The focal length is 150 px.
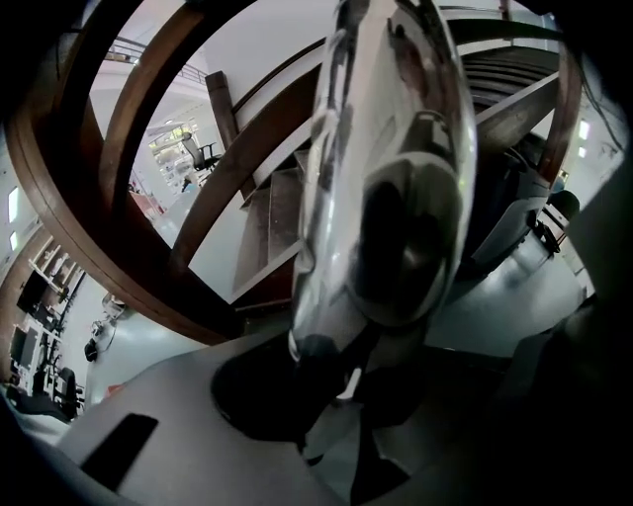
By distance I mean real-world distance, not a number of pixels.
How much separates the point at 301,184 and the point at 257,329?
38.19 inches

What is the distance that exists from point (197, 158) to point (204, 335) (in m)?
3.288

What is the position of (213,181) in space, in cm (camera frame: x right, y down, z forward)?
(-15.1, -10.5, 17.9)

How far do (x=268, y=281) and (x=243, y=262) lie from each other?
322mm

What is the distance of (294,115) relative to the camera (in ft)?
0.467

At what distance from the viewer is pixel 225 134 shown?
95.5 centimetres

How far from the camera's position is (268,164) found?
51.32 inches

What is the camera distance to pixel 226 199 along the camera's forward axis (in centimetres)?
20.1

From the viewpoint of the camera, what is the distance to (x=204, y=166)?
2.300 metres

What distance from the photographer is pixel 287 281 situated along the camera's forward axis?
1.823 feet

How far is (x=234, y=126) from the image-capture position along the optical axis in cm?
96.1

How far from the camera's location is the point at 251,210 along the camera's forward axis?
1.134 metres

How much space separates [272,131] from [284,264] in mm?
388

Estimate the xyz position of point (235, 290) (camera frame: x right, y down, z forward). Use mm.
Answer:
(-381, 170, 641)

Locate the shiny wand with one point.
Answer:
(387, 148)

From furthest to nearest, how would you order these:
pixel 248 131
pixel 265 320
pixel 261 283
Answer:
pixel 265 320, pixel 261 283, pixel 248 131

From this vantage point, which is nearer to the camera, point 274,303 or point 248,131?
point 248,131
